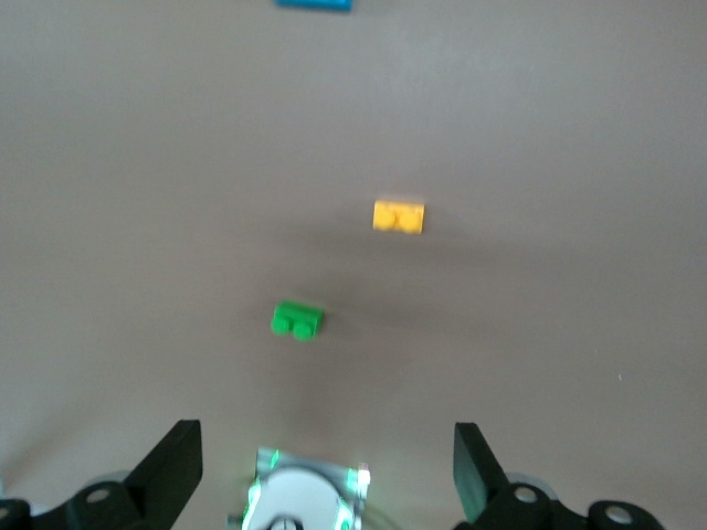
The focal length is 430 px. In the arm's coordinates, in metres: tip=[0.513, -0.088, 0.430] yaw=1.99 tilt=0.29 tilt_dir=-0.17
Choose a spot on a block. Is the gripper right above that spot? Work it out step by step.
Block: pixel (391, 215)
Going straight down, the gripper lands at: (399, 220)
Gap right in the picture ≈ -0.010 m
Gap up in the picture ≈ 0.005 m
Picture right, in the arm's axes = (cos(yaw), sin(yaw)) = (cos(1.99), sin(1.99)) = (-0.407, 0.913)
Picture up, in the arm's axes = (-sin(yaw), cos(yaw)) = (-0.913, -0.407)
Move = gap right × picture right + gap up × picture up = -0.010 × (-0.407, 0.913) + 0.005 × (-0.913, -0.407) = (0.000, -0.011) m
New position = tip + move = (0.513, -0.088) + (0.000, -0.011) = (0.513, -0.099) m
Length of the move = √(0.000² + (-0.011)²) = 0.011 m
Lined up (within 0.02 m)? 0.011 < 0.02, so yes
